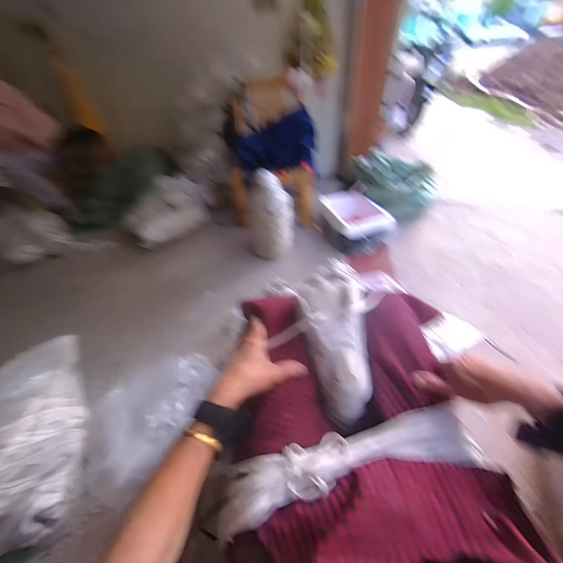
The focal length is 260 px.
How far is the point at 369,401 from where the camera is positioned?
1.312 ft

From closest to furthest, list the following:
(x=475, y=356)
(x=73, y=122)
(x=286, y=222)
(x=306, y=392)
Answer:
(x=306, y=392)
(x=475, y=356)
(x=286, y=222)
(x=73, y=122)

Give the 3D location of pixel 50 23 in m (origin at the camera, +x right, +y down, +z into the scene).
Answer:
(-1.461, -1.627, 1.614)

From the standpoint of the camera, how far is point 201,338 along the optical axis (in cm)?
99.1

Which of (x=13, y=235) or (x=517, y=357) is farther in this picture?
(x=13, y=235)

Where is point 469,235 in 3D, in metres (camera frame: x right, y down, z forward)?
(1.021, -0.248, 1.387)

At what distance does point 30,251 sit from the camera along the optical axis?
1447 millimetres

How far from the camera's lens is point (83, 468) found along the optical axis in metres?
0.663

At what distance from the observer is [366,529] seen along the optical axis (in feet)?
0.824

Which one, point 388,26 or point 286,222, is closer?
point 286,222

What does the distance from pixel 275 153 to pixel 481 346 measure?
1284 millimetres

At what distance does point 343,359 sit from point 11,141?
87.60 inches

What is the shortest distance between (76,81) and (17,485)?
242.0 centimetres

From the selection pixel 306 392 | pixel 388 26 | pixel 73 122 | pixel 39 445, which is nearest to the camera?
pixel 306 392

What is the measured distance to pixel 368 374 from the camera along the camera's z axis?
0.414 metres

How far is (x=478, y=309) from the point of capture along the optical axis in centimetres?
109.6

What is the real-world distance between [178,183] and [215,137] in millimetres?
350

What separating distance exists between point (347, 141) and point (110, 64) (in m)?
1.679

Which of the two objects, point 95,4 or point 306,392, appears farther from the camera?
point 95,4

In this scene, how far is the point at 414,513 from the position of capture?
27.0 cm

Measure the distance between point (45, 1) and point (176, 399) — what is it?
95.92 inches

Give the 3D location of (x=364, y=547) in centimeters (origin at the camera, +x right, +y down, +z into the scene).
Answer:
(8.0, 25.7, 24.7)

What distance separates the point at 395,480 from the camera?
29.2cm
